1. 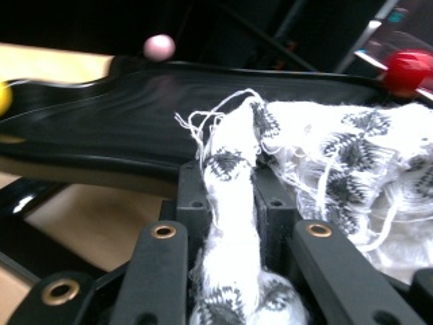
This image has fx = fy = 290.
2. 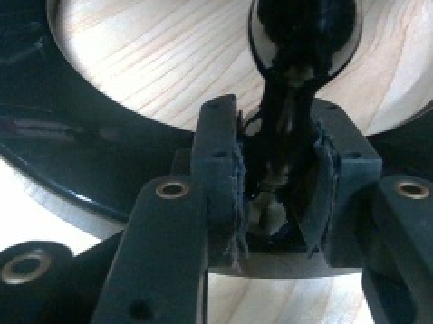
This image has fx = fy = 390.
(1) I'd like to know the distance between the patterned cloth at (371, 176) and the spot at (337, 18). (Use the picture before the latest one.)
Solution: around 185.7 cm
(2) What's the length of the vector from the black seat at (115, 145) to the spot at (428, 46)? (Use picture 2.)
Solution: around 14.4 cm
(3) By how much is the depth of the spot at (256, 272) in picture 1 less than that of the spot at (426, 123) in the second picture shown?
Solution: 5.4 cm
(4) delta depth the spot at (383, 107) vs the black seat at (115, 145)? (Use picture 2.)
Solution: around 3.1 cm
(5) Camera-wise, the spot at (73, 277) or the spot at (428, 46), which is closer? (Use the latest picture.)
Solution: the spot at (73, 277)
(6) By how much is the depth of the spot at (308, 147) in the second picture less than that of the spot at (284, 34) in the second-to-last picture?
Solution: 184.4 cm
